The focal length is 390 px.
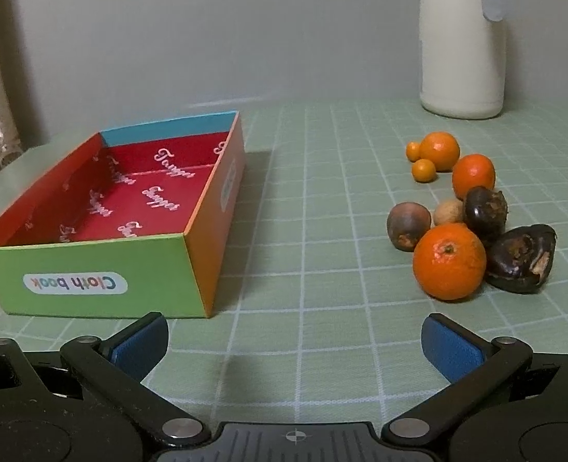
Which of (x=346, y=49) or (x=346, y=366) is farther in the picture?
(x=346, y=49)

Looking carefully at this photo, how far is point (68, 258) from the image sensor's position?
0.639 feet

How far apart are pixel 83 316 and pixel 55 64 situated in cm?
62.7

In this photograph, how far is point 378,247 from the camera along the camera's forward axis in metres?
0.264

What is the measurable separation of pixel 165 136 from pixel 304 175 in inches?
6.22

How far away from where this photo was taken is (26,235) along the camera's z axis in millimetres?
265

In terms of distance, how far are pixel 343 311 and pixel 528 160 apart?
0.297 m

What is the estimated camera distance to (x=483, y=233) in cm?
22.9

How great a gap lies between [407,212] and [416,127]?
0.270 metres

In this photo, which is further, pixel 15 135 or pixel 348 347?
pixel 15 135

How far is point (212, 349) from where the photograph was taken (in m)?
0.200

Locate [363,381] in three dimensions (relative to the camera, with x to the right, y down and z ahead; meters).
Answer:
(0.037, 0.072, 0.173)

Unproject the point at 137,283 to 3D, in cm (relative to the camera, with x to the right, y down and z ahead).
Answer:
(-8.1, 2.9, 20.3)

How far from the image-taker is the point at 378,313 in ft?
0.689

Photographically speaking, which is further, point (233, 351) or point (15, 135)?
point (15, 135)

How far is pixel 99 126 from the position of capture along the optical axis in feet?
2.211

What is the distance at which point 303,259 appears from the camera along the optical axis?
0.263 m

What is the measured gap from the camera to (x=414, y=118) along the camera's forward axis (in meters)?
0.498

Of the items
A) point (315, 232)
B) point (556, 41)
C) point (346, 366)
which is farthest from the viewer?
point (556, 41)

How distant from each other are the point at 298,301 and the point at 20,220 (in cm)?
22.7

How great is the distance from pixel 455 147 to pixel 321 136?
17.9cm

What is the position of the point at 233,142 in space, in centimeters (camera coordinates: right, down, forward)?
(-4.4, -7.7, 33.3)

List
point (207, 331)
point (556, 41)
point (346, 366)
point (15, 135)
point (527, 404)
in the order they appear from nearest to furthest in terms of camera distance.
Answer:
point (527, 404) < point (346, 366) < point (207, 331) < point (556, 41) < point (15, 135)
